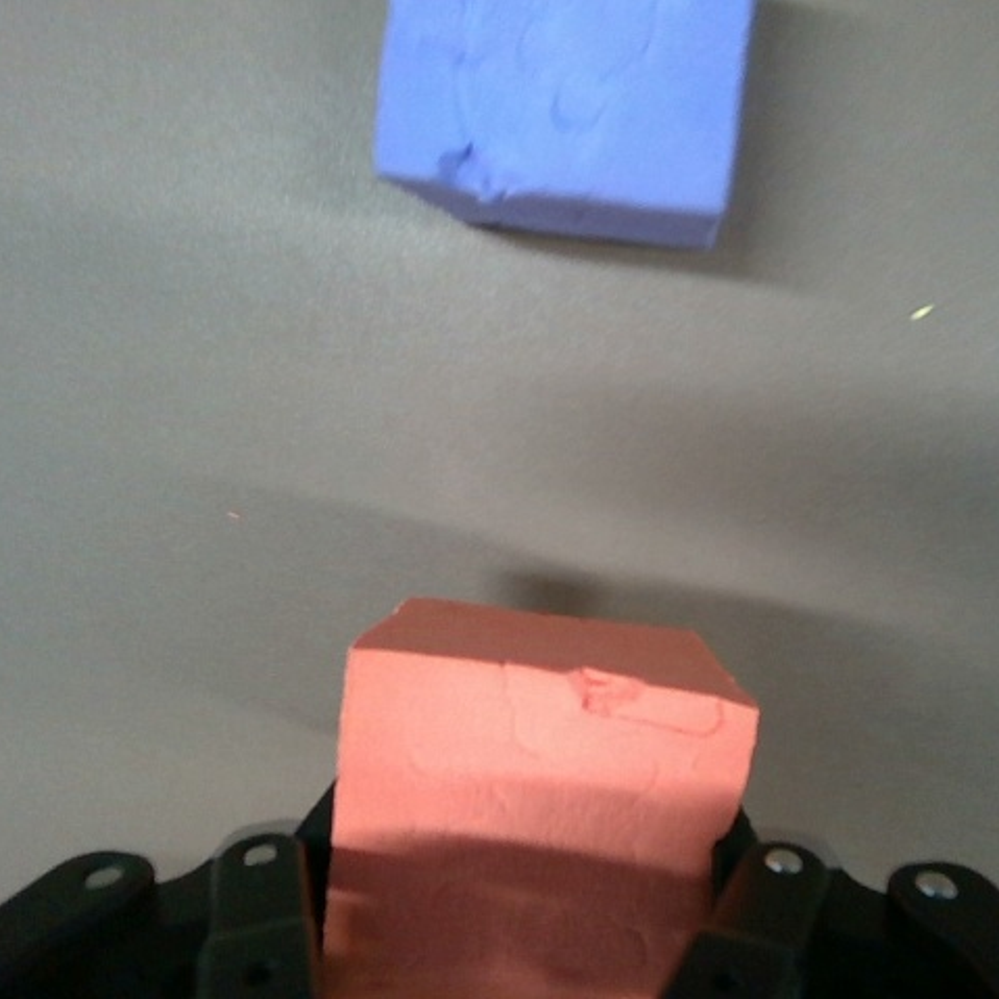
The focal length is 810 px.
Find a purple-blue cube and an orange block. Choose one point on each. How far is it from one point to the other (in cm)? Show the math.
Purple-blue cube: at (578, 117), depth ≈ 13.5 cm
Orange block: at (543, 770), depth ≈ 11.3 cm
Gap across the image ≈ 10.2 cm
Depth gap = 13.5 − 11.3 = 2.2 cm
Total distance = √(gap across the image² + depth gap²) = √(10.2² + 2.2²) = 10.4 cm
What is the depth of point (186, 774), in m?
0.234
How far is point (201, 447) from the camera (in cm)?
21.2
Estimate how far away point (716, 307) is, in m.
0.192
